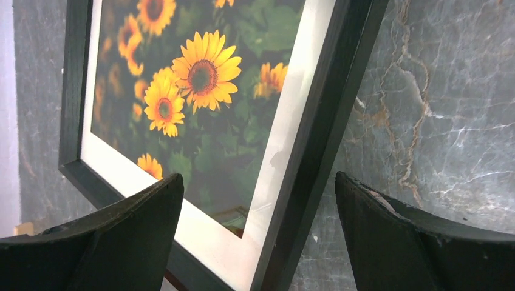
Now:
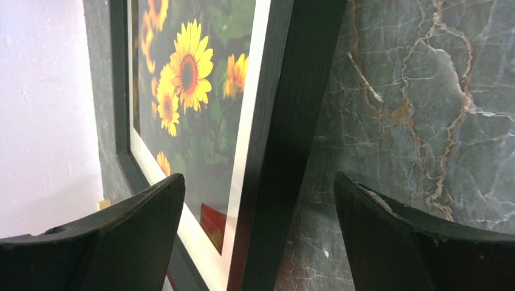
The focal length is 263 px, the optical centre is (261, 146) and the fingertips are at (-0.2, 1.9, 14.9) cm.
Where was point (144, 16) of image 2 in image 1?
[127, 19]
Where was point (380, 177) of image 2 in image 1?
[363, 167]
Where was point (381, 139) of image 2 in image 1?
[364, 137]
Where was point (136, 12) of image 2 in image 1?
[111, 13]
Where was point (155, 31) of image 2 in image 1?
[146, 35]
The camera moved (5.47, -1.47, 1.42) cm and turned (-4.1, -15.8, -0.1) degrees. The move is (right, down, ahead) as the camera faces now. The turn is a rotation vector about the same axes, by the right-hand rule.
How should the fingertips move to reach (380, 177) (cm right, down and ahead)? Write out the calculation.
Match in image 1: (363, 167)
Lens distortion: small
With the camera's turn undone = (363, 167) rotated by (4.1, 15.8, 0.1) degrees = (459, 150)
Parallax in x = 459 - 380 = 79 px
Pixels from centre = 459 - 261 = 198 px
Depth = (focal length * move right - pixels from centre * move ahead) / parallax = (263 * 5.47 - 198 * 1.42) / 79 = (1438.61 - 281.16) / 79 = 1157.45 / 79 = 14.7 cm
Right of the camera = (x - centre x) * depth / focal length = (380 - 261) * 14.7 / 263 = 6.7 cm
Down from the camera = (y - centre y) * depth / focal length = (177 - 146) * 14.7 / 263 = 1.7 cm
From the fingertips = (right, down, depth) - fingertips = (6.7, 1.7, 14.7) - (-0.2, 1.9, 14.9) = (6.9, -0.2, -0.2) cm
Between the fingers? no
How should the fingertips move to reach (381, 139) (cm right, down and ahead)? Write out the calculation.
Match in image 1: (364, 137)
Lens distortion: small
With the camera's turn undone = (364, 137) rotated by (4.1, 15.8, 0.1) degrees = (462, 115)
Parallax in x = 462 - 381 = 81 px
Pixels from centre = 462 - 261 = 201 px
Depth = (focal length * move right - pixels from centre * move ahead) / parallax = (263 * 5.47 - 201 * 1.42) / 81 = (1438.61 - 285.42) / 81 = 1153.19 / 81 = 14.2 cm
Right of the camera = (x - centre x) * depth / focal length = (381 - 261) * 14.2 / 263 = 6.5 cm
Down from the camera = (y - centre y) * depth / focal length = (139 - 146) * 14.2 / 263 = -0.4 cm
From the fingertips = (right, down, depth) - fingertips = (6.5, -0.4, 14.2) - (-0.2, 1.9, 14.9) = (6.7, -2.3, -0.7) cm
Between the fingers? no
